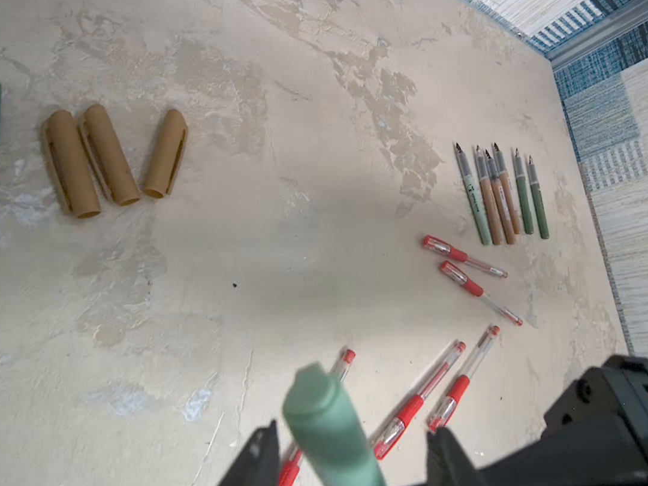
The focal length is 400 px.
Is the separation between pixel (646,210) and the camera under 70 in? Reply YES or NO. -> YES
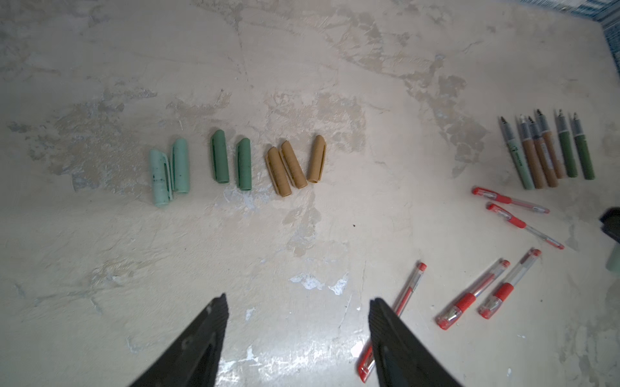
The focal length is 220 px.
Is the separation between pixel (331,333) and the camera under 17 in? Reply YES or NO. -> YES
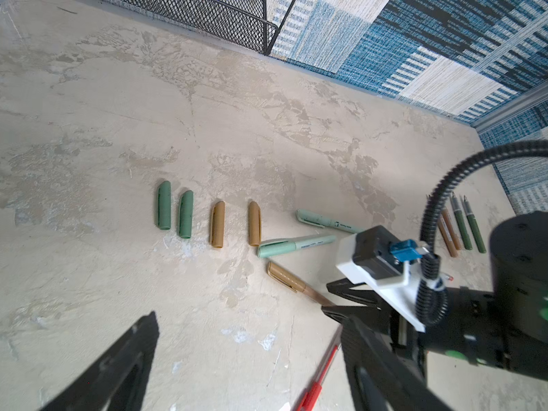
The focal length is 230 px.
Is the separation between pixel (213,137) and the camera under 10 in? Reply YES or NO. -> NO
